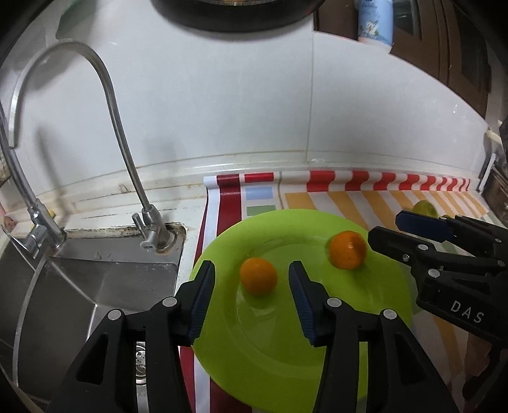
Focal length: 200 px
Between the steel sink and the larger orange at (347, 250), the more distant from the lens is the steel sink.
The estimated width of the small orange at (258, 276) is 33 millimetres.
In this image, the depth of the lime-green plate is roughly 132 millimetres.
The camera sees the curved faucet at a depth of 143 millimetres.
